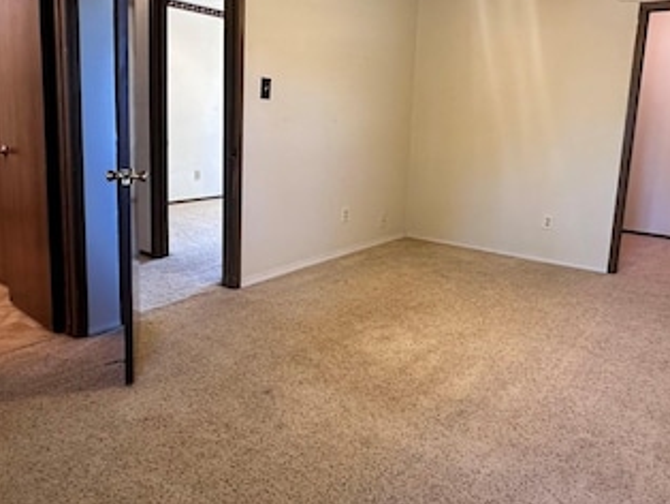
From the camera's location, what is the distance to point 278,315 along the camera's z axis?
3411 millimetres

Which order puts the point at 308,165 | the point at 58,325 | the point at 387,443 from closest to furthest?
the point at 387,443
the point at 58,325
the point at 308,165

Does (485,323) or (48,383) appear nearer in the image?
(48,383)

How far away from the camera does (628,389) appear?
8.70ft

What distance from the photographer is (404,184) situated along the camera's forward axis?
544 centimetres

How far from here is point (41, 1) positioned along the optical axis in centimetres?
263

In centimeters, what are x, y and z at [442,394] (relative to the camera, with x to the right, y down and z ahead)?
(48, 62, 257)

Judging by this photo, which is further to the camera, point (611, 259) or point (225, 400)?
point (611, 259)

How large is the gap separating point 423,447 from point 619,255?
3544mm

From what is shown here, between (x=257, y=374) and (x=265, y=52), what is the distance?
7.00ft

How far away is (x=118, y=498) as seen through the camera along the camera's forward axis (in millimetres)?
1855

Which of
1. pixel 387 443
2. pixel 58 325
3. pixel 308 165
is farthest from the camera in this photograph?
pixel 308 165

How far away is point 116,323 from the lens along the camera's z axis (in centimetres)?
317

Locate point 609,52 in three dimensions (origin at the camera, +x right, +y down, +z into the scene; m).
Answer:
(2.12, -1.56, 4.25)

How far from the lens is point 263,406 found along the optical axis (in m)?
2.41

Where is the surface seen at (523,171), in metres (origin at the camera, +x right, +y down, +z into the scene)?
(1.62, -0.71, 4.82)

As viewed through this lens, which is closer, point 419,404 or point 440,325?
point 419,404

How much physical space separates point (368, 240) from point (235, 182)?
1.72m

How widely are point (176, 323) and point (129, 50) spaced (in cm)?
156

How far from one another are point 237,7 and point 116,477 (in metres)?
2.69

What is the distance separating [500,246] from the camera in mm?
5066

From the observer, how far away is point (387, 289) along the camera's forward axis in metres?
3.96

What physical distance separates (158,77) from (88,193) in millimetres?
1644
